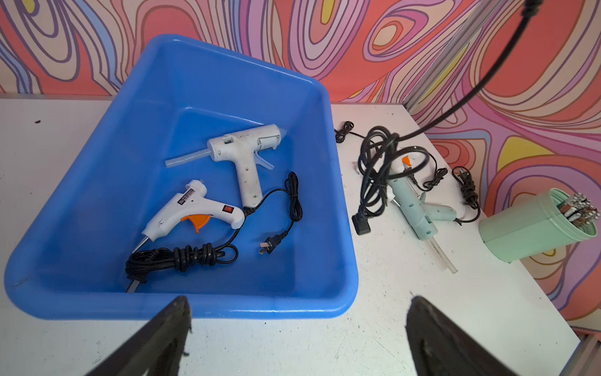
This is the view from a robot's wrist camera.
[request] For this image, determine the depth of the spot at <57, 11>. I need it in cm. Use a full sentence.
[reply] Seen from the camera, the spot at <57, 11> lies at a depth of 32.3 cm.
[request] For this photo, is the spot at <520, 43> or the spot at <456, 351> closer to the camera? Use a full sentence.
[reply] Of the spot at <520, 43> and the spot at <456, 351>, the lower depth value goes to the spot at <456, 351>.
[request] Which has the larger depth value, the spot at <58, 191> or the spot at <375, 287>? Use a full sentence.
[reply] From the camera's viewpoint, the farther of the spot at <58, 191> and the spot at <375, 287> is the spot at <375, 287>.
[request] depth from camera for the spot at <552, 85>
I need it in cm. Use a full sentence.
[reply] Measured from the camera, the spot at <552, 85> is 52.5 cm away.
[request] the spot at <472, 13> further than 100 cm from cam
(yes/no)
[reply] No
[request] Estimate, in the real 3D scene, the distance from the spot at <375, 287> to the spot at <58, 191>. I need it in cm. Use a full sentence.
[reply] The distance of the spot at <375, 287> from the spot at <58, 191> is about 43.8 cm.
